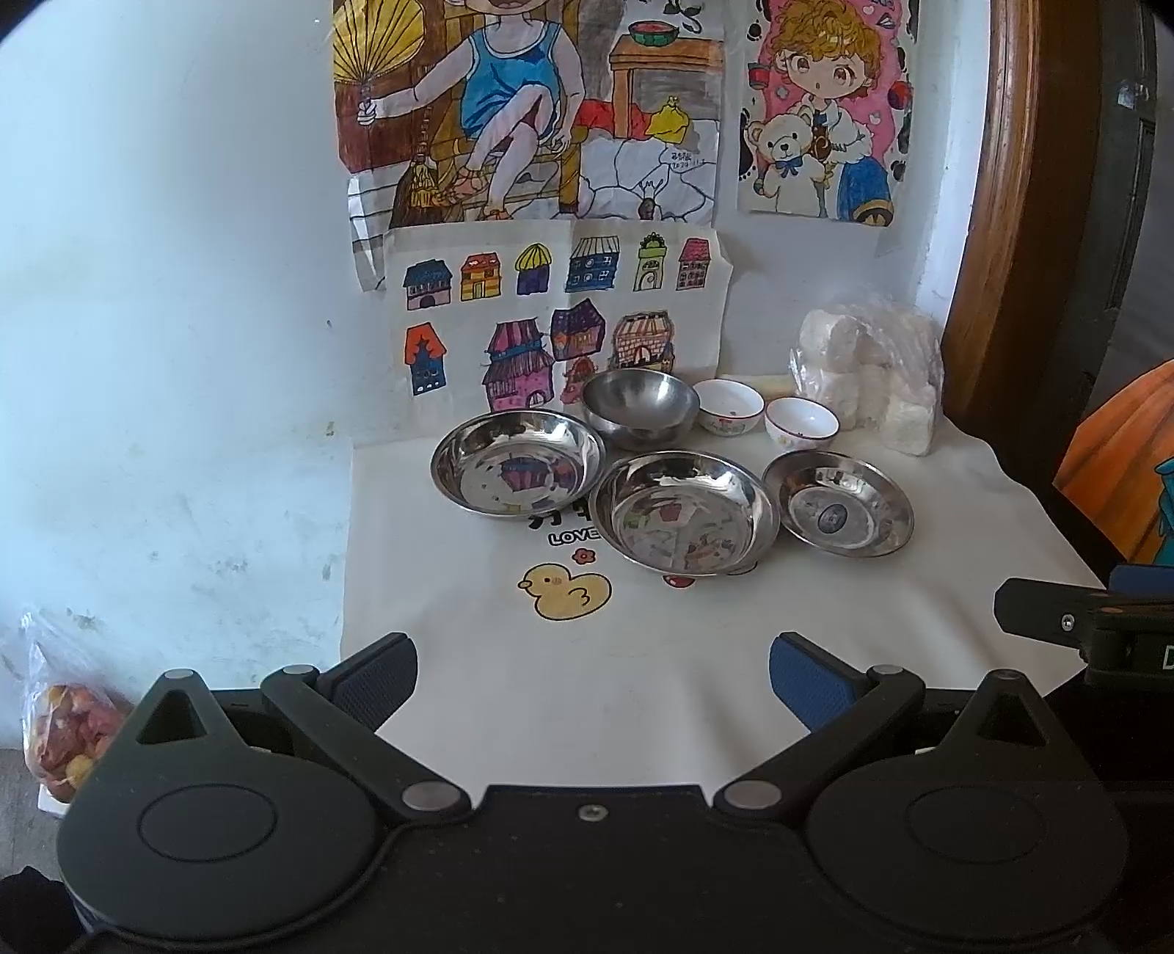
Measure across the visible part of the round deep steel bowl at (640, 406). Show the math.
Physical size: about 12.5 cm
Edges: (582, 393), (697, 416)
Apparent size = sqrt((697 - 582)^2 + (416 - 393)^2) = 117 px
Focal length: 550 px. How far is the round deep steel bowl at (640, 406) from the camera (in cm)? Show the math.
Depth = focal length * physical size / apparent size = 550 * 12.5 / 117 = 58.8 cm
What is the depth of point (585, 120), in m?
0.436
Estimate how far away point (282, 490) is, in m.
0.585
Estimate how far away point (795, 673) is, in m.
0.121
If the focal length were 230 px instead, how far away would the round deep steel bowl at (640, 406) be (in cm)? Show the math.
Depth = focal length * physical size / apparent size = 230 * 12.5 / 117 = 24.6 cm
